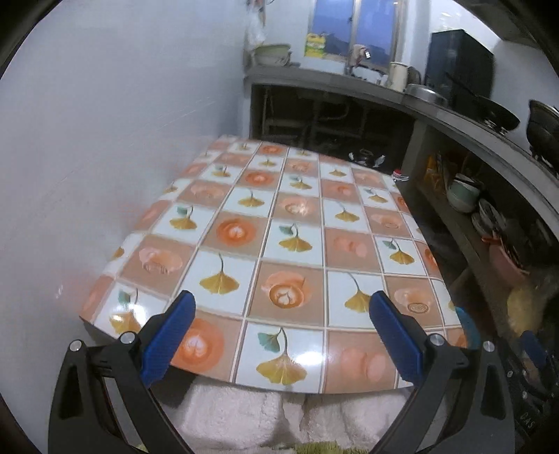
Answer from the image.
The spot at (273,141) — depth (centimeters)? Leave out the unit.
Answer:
156.3
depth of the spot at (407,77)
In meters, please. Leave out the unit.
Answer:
1.055
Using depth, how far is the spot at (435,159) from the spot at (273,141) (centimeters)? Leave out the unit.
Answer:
116.3
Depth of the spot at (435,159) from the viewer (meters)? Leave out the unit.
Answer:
0.864
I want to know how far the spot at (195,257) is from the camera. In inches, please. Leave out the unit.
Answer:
11.5
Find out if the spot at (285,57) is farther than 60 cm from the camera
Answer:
yes
